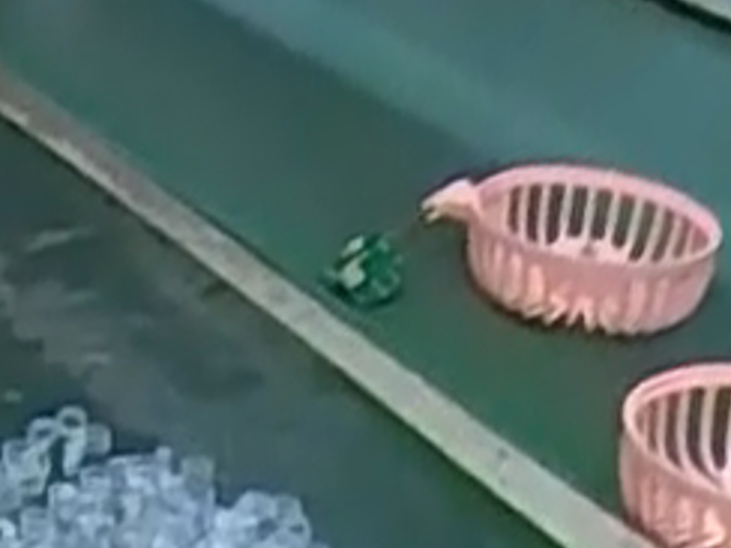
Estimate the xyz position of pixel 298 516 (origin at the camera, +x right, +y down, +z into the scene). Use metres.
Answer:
(-0.019, 0.070, 0.600)

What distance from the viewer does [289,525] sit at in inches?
23.28

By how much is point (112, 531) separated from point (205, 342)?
14.3 centimetres

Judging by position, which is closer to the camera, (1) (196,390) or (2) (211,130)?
(1) (196,390)

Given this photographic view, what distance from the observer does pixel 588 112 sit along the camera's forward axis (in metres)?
1.369

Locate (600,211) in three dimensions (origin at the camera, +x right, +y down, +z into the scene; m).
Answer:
(0.092, -0.025, 0.837)

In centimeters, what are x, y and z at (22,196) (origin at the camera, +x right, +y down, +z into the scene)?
(-13.5, -3.1, 81.4)

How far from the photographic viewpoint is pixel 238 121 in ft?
4.559

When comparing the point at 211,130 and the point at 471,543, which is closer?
the point at 471,543

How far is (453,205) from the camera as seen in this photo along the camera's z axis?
2.639ft

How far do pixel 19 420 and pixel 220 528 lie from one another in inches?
3.51

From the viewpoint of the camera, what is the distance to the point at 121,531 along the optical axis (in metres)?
0.580

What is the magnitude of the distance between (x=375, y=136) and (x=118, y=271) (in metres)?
0.654

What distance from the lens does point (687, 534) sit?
62.8cm

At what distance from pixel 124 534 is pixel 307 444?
8.0 cm

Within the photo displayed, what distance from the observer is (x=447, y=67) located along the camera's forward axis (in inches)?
55.69

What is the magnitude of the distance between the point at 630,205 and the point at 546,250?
0.070 meters

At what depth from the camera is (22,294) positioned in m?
0.729

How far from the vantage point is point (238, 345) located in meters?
0.710

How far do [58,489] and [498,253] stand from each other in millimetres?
245
